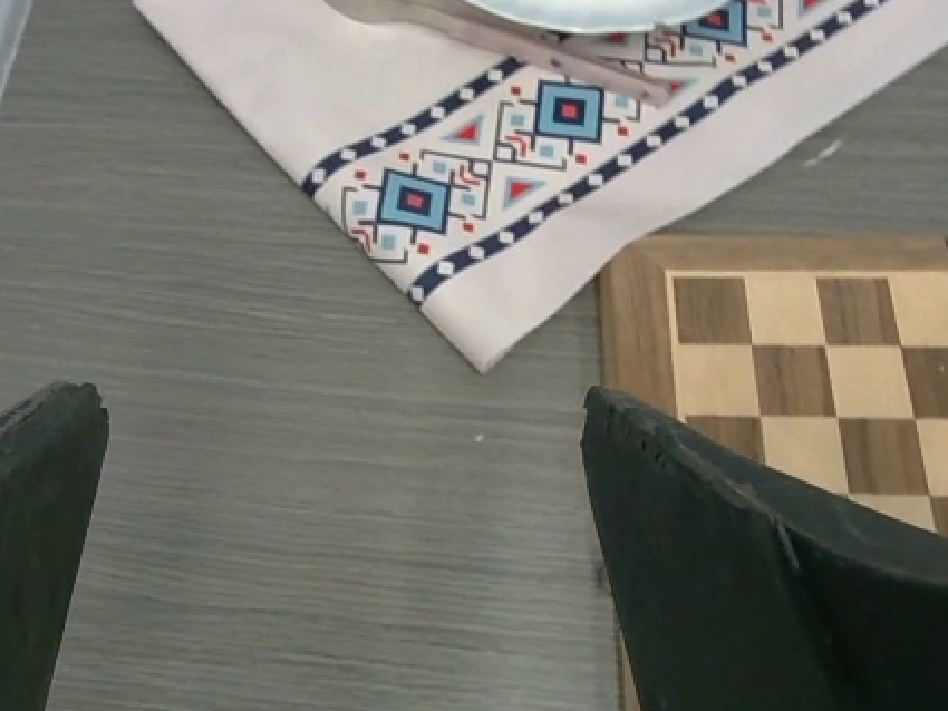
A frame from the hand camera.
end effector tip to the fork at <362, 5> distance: 0.35 m
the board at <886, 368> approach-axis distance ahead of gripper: 0.12 m
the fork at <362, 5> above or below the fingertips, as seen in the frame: Above
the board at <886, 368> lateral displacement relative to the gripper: Right: 0.22 m
